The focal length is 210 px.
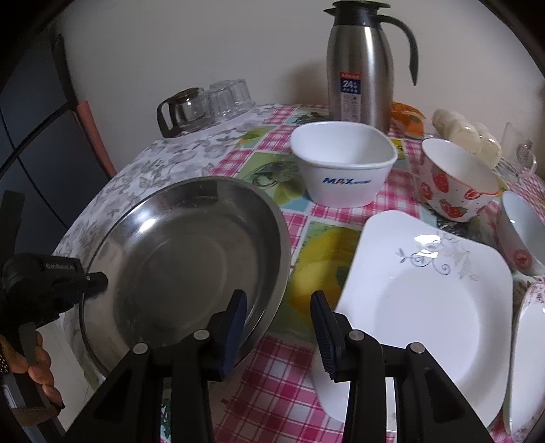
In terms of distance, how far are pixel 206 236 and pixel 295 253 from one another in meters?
0.093

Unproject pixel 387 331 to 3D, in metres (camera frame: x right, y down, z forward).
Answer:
(0.080, 0.066, 0.125)

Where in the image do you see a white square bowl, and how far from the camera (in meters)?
(344, 170), 0.163 meters

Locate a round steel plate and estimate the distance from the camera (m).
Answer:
(184,266), 0.192 m

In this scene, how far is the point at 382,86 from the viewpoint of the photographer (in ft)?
0.805

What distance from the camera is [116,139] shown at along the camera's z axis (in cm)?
83.4

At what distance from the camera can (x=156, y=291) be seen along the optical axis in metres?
0.178

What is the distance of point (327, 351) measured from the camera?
0.240 feet

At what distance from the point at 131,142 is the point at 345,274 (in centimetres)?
118.7

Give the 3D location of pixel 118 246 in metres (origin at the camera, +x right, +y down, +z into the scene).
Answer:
(-0.189, 0.007, 0.199)

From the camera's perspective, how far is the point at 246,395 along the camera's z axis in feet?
0.379

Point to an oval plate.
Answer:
[531, 357]

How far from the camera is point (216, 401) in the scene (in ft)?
0.367

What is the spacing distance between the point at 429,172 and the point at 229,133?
0.384 meters

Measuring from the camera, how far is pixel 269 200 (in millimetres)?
179

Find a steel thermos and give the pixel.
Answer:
(358, 64)

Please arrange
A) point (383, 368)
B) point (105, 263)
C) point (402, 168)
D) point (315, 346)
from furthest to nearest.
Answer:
point (402, 168), point (105, 263), point (315, 346), point (383, 368)

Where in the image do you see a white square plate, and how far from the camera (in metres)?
(425, 306), 0.129 metres

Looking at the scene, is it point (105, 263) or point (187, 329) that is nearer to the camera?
point (187, 329)

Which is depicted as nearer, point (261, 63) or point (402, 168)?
point (402, 168)

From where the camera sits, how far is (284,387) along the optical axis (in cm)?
11.8

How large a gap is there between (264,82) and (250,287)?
1.878ft

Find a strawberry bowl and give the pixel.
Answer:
(456, 180)
